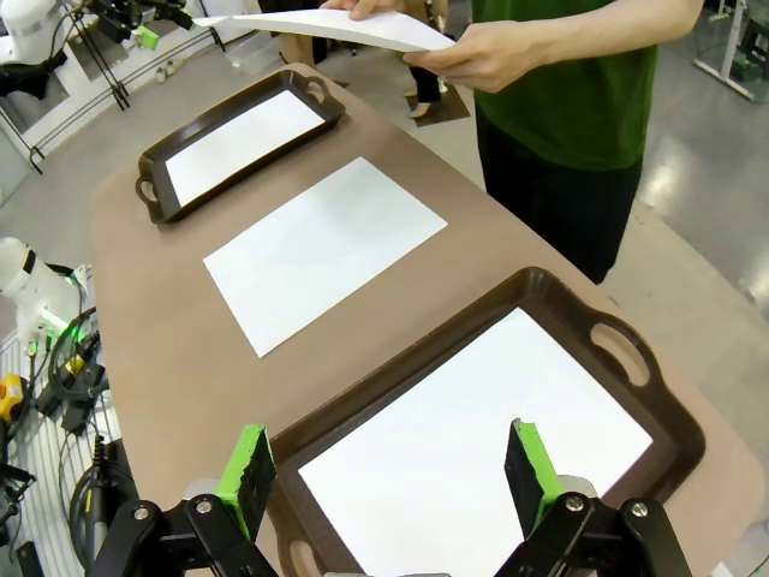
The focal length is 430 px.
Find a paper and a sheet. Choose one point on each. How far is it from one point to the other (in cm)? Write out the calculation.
Paper: at (316, 249), depth ≈ 58.1 cm
Sheet: at (281, 119), depth ≈ 77.4 cm
Gap in the image plane ≈ 30.3 cm
Depth gap = 77.4 − 58.1 = 19.3 cm
Straight-line distance = √(gap in the image plane² + depth gap²) = √(30.3² + 19.3²) = 35.9 cm
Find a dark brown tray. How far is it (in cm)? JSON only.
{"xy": [532, 289], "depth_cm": 47.0}
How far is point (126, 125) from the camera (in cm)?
312.7
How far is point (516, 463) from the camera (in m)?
0.121
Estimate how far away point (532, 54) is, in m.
0.383
